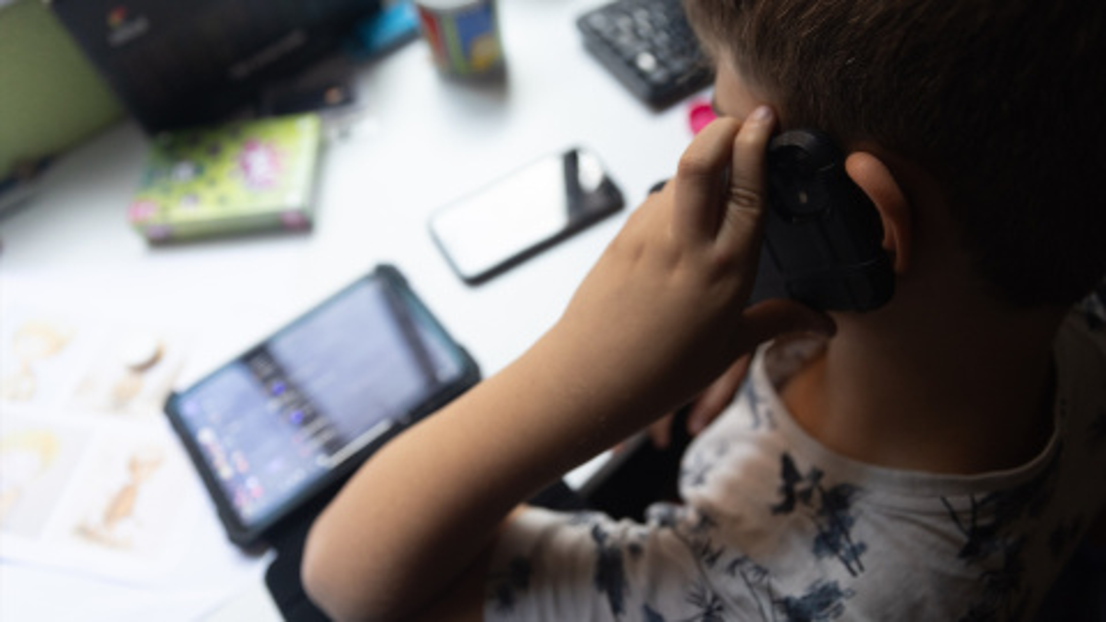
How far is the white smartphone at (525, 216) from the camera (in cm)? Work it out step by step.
Opposite edges: (441, 254), (606, 172)
Real span parallel to the image plane ≈ 17.4 cm
Span in the image = √((606 - 441)² + (254 - 172)²) = 184 px
Focal length ≈ 780 px
Depth = focal length · real span / span in the image = 780 · 17.4 / 184 = 73.8 cm
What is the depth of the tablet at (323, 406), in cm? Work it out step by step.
Opposite edges: (202, 479), (433, 313)
Real span parallel to the image plane ≈ 22.9 cm
Span in the image = √((433 - 202)² + (479 - 313)²) = 284 px
Depth = focal length · real span / span in the image = 780 · 22.9 / 284 = 62.9 cm
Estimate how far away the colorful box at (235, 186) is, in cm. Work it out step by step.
Opposite edges: (136, 190), (317, 171)
Real span parallel to the image plane ≈ 18.0 cm
Span in the image = √((317 - 136)² + (190 - 171)²) = 182 px
Depth = focal length · real span / span in the image = 780 · 18.0 / 182 = 77.1 cm
